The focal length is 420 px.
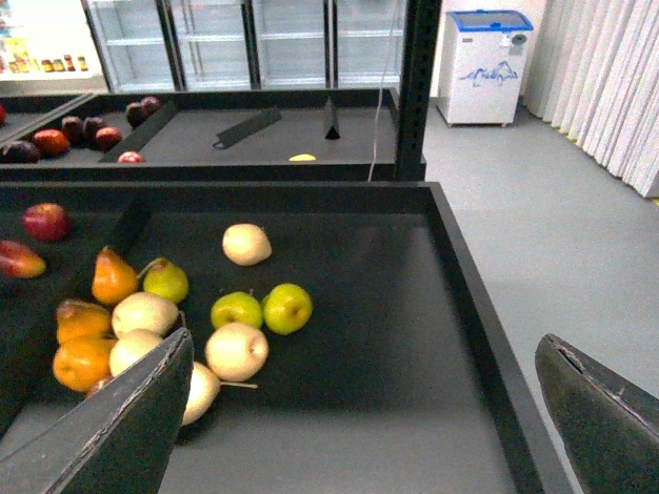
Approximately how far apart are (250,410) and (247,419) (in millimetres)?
13

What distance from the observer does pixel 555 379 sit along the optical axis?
0.091 meters

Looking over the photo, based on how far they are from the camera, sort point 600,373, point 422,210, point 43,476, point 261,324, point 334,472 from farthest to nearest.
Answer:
point 422,210
point 261,324
point 334,472
point 600,373
point 43,476

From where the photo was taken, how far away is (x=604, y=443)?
0.256 ft

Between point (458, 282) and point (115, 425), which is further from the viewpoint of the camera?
point (458, 282)

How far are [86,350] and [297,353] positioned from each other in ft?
0.928

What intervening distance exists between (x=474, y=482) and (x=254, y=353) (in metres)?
0.304

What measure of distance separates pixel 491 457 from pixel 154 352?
50.4 cm

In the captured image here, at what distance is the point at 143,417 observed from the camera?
76mm

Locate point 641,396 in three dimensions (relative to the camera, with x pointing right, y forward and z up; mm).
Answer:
(57, 76, -28)

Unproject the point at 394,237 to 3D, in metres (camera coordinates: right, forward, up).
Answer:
(0.135, 0.878, 0.021)

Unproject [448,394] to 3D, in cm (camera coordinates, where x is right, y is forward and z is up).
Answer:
(16.0, 55.5, -19.8)

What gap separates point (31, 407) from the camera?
560 millimetres

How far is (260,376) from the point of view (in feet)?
1.901

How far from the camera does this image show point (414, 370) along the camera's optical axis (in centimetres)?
59.1

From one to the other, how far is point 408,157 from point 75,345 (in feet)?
2.397

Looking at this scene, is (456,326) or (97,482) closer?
(97,482)

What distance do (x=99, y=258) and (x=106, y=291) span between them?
0.217 ft

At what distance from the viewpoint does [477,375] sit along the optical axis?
57.5 centimetres

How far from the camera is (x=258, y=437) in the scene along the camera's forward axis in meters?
0.507

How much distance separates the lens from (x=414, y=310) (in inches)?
27.24

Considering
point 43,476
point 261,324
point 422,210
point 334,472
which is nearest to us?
point 43,476

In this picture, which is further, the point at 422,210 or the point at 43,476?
the point at 422,210
